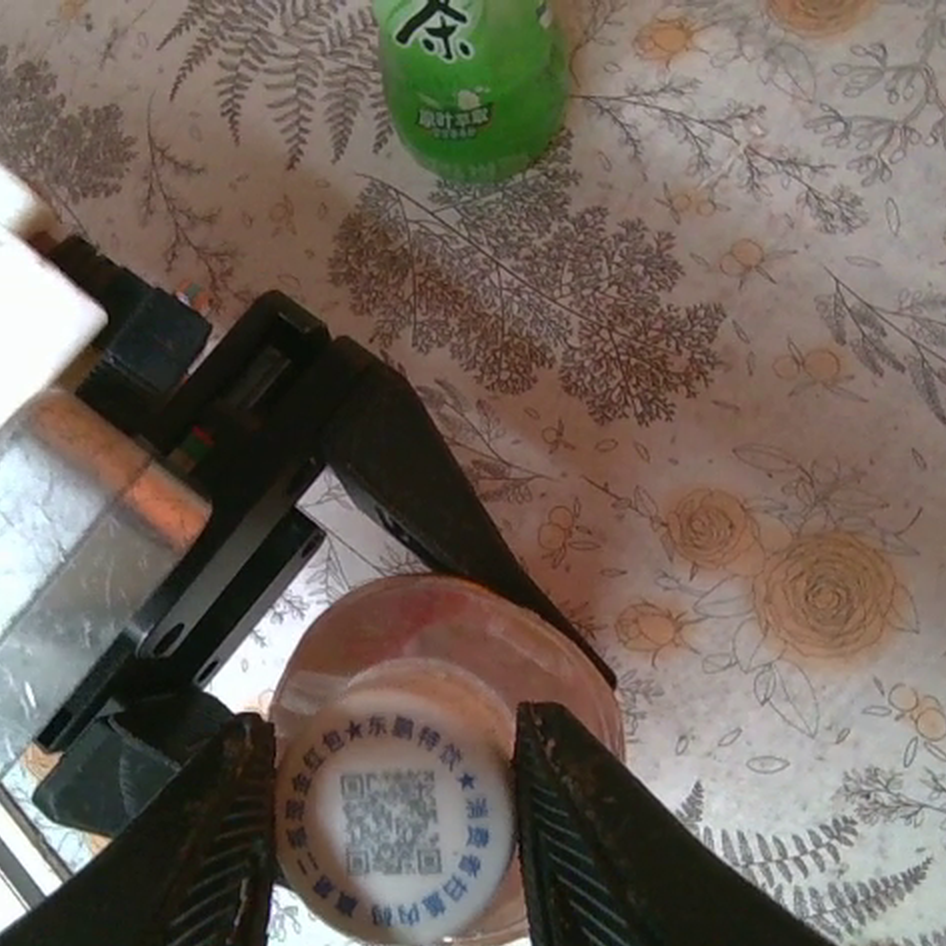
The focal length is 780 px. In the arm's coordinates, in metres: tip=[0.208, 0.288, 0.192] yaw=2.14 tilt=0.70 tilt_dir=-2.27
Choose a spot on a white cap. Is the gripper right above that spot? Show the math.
White cap: at (401, 831)
Where the gripper would land: (399, 747)
Error right in the picture ≈ 0.000 m
Error up in the picture ≈ -0.009 m
Picture right, in the arm's axes = (cos(yaw), sin(yaw)) = (cos(2.14), sin(2.14)) = (-0.539, 0.842)
Picture up, in the arm's axes = (-sin(yaw), cos(yaw)) = (-0.842, -0.539)
Move = error right × picture right + error up × picture up = 0.000 × (-0.539, 0.842) + (-0.009) × (-0.842, -0.539) = (0.008, 0.005) m
New position = tip + move = (0.208, 0.288) + (0.008, 0.005) = (0.216, 0.293) m
Distance to move = √(0.008² + 0.005²) = 0.009 m
Lined up (within 0.02 m)? 0.009 < 0.02, so yes
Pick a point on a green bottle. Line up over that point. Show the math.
Green bottle: at (471, 89)
Where the gripper would land: (399, 747)
Error right in the picture ≈ -0.003 m
Error up in the picture ≈ 0.185 m
Picture right, in the arm's axes = (cos(yaw), sin(yaw)) = (cos(2.14), sin(2.14)) = (-0.539, 0.842)
Picture up, in the arm's axes = (-sin(yaw), cos(yaw)) = (-0.842, -0.539)
Move = error right × picture right + error up × picture up = -0.003 × (-0.539, 0.842) + 0.185 × (-0.842, -0.539) = (-0.154, -0.102) m
New position = tip + move = (0.208, 0.288) + (-0.154, -0.102) = (0.054, 0.186) m
Distance to move = √((-0.154)² + (-0.102)²) = 0.185 m
Lined up to begin with (within 0.02 m)? 0.185 ≥ 0.02, so no
